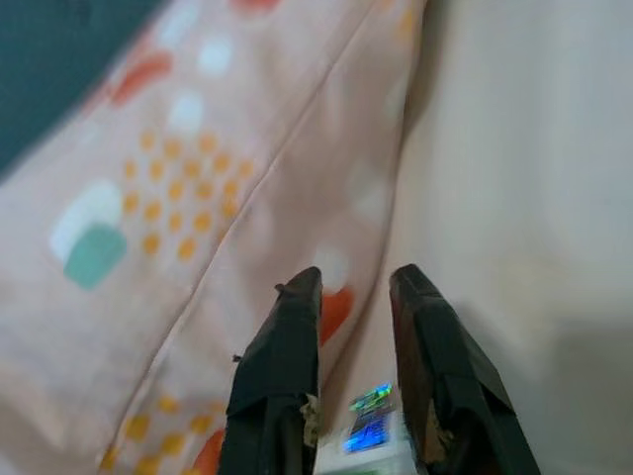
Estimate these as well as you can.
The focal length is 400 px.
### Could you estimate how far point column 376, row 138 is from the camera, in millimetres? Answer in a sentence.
The camera sees point column 376, row 138 at a depth of 218 mm.

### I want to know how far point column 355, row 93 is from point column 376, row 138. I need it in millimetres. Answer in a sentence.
The distance from point column 355, row 93 to point column 376, row 138 is 26 mm.

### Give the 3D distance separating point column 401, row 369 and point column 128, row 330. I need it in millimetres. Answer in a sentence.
As the crow flies, point column 401, row 369 to point column 128, row 330 is 111 mm.

